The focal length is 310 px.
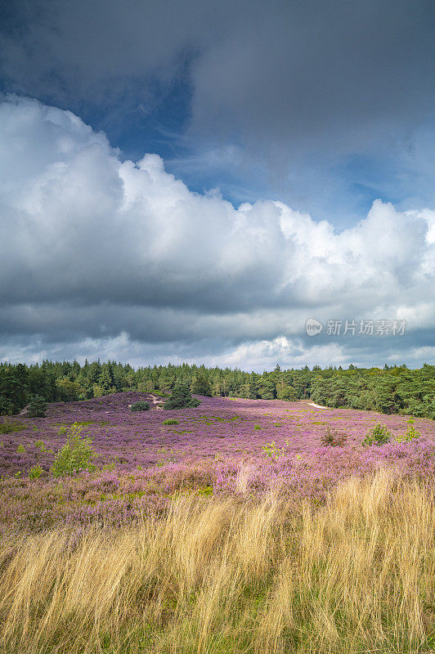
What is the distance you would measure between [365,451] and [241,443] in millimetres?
10002

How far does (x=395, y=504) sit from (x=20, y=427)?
94.5 ft

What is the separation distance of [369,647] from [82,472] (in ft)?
31.3

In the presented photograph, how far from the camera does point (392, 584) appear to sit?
3795 mm

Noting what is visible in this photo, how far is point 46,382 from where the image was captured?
65.7 meters

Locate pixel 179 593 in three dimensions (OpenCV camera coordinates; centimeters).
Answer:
(-46, 326, 379)

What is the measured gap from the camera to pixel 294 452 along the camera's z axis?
1623 cm

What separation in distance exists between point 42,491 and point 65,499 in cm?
79

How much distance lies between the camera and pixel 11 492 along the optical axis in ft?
24.9

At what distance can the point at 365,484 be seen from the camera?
7637 millimetres

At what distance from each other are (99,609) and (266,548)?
239 centimetres

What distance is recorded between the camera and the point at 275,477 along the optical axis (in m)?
8.74

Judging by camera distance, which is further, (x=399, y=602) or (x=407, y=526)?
(x=407, y=526)

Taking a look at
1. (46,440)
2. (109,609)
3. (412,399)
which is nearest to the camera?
(109,609)

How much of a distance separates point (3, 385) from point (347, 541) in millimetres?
53341

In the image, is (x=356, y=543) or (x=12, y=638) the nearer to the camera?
(x=12, y=638)

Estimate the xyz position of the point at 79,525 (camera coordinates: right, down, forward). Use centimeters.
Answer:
(-244, 351, 549)

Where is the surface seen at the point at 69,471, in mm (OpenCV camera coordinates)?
(-4976, 4839, 10406)

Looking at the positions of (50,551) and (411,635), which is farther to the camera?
(50,551)

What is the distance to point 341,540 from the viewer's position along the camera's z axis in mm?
4828

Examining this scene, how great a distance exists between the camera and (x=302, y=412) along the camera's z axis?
184 feet

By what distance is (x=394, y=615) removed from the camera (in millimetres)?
3166

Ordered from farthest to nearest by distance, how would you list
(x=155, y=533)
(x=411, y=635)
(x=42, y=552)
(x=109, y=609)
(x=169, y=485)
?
(x=169, y=485) → (x=155, y=533) → (x=42, y=552) → (x=109, y=609) → (x=411, y=635)
